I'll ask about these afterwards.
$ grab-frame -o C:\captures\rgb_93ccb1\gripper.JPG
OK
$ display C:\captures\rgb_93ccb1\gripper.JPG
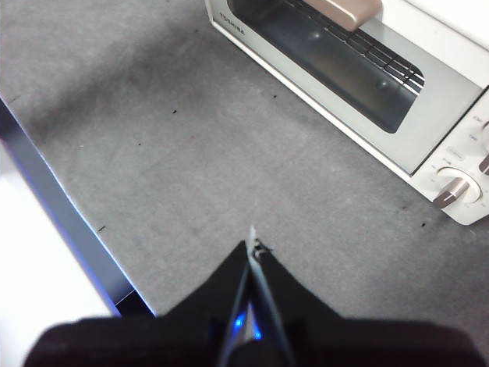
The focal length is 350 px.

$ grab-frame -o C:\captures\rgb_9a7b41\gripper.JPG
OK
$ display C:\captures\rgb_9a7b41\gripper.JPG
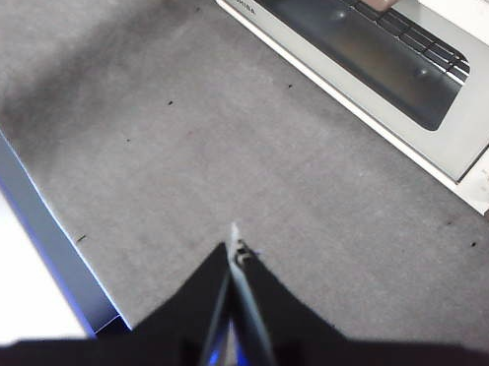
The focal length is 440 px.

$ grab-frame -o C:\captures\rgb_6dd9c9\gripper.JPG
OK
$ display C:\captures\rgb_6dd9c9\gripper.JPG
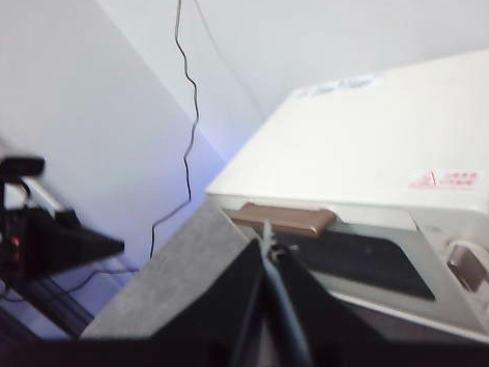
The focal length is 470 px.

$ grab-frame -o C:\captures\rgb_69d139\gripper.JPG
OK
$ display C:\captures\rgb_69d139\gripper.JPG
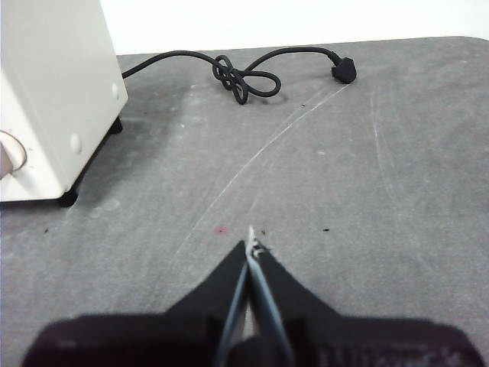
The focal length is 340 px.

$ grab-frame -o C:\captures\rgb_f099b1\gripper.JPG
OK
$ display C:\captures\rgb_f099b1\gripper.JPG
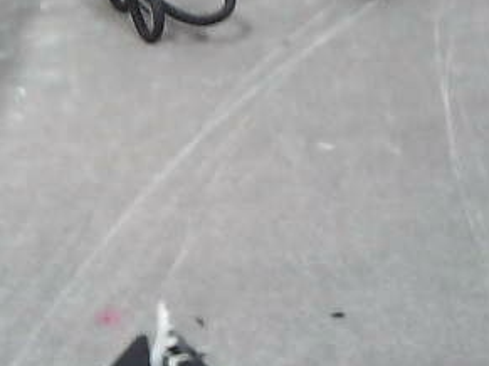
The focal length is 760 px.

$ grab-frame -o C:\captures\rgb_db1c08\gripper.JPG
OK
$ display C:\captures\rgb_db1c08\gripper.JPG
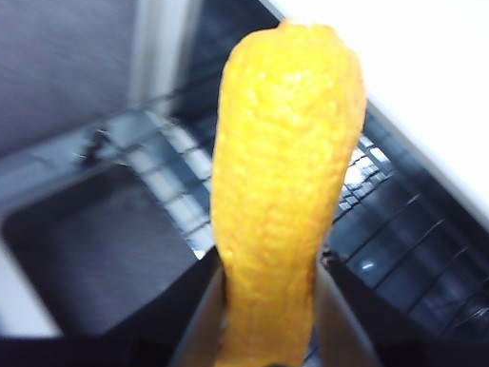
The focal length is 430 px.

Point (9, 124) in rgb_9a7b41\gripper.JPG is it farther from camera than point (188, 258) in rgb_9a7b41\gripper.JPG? yep
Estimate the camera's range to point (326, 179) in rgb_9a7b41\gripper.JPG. 0.400 m
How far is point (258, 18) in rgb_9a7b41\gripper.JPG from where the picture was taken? 0.439 m
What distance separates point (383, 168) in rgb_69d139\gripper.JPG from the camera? 0.318 m
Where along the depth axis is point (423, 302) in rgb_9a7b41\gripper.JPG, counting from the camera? 0.353 m
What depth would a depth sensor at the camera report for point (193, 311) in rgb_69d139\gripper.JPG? 0.079 m
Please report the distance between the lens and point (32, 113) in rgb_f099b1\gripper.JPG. 0.396 m
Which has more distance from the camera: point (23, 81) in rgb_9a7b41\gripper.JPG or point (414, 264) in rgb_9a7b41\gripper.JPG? point (23, 81) in rgb_9a7b41\gripper.JPG
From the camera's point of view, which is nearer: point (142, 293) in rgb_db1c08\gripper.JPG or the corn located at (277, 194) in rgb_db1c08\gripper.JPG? the corn located at (277, 194) in rgb_db1c08\gripper.JPG
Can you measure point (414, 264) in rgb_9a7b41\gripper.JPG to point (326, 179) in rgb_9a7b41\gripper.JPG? 0.099 m
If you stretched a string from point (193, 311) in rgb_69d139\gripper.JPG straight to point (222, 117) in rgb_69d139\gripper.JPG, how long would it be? 0.370 m
